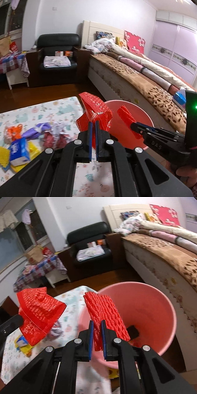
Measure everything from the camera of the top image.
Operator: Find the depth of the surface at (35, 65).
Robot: It's roughly 96.9cm from the lens.
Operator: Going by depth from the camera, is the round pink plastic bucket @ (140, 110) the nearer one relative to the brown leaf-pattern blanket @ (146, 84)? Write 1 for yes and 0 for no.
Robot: 1
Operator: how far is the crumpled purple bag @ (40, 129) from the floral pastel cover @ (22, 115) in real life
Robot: Approximately 11.8cm.
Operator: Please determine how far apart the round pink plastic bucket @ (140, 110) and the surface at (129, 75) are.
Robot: About 46.2cm apart.
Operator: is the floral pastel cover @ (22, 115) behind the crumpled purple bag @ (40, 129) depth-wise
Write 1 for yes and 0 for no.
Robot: 1
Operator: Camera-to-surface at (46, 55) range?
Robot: Estimated at 127.0cm.
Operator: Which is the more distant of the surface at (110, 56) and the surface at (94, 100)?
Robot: It would be the surface at (110, 56).
